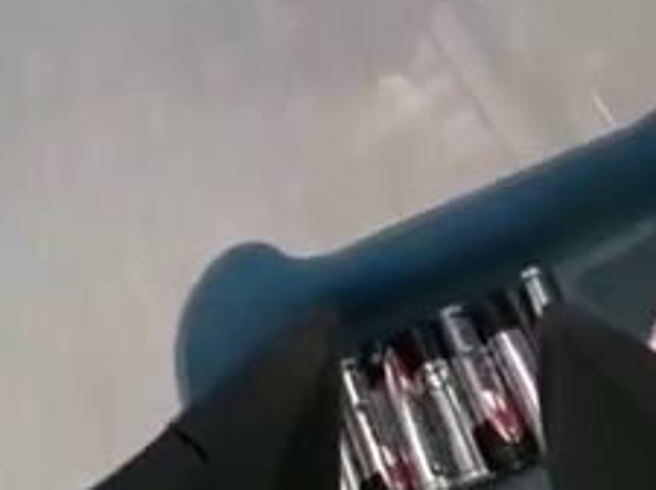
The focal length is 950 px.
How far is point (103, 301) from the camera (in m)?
0.287
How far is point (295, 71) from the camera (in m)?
0.307
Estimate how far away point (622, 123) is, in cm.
26.9
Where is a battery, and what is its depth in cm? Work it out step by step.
Location: (502, 433)
Edge pixels: (440, 314), (518, 467)
Span in pixels = √((518 − 440)² + (467 − 314)²) = 172 px
Physical span ≈ 4.3 cm
Depth = focal length × physical span ÷ span in pixels = 950 × 4.3 ÷ 172 = 23.8 cm
